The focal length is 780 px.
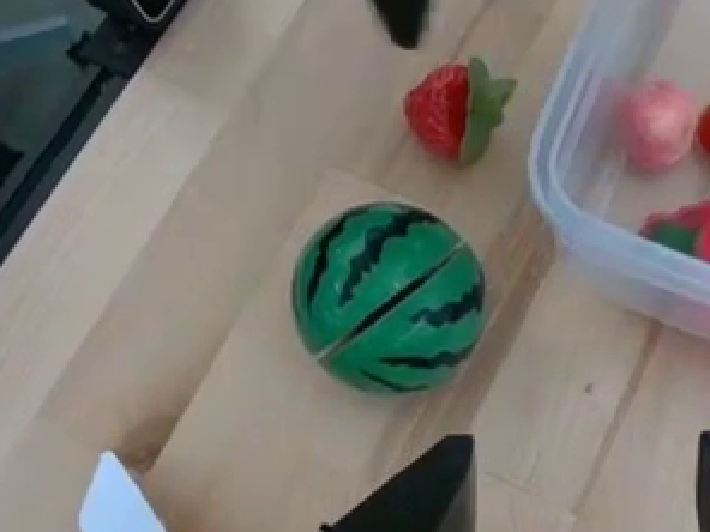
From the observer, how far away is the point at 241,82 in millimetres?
331

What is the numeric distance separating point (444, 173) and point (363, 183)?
0.031 meters

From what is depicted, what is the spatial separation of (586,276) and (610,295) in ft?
0.039

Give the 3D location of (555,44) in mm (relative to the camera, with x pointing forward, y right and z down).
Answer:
(312, 81, -90)

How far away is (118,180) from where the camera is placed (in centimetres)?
32.5

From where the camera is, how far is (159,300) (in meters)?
0.304

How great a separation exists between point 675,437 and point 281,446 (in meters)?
0.137

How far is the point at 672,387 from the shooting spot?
0.846 feet

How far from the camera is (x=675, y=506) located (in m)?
0.244

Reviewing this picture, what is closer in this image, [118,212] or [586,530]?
[586,530]

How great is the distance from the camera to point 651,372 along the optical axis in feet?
0.856

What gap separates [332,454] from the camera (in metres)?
0.272

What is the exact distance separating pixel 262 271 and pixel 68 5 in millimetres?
1208

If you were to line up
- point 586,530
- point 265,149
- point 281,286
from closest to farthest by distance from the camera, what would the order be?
point 586,530
point 281,286
point 265,149

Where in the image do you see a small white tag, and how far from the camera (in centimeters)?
[125, 523], 26.2 centimeters

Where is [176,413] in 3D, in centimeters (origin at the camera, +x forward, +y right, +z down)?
(28.8, -6.1, 5.3)

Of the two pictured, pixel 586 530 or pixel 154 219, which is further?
pixel 154 219

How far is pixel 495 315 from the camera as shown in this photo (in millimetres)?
278
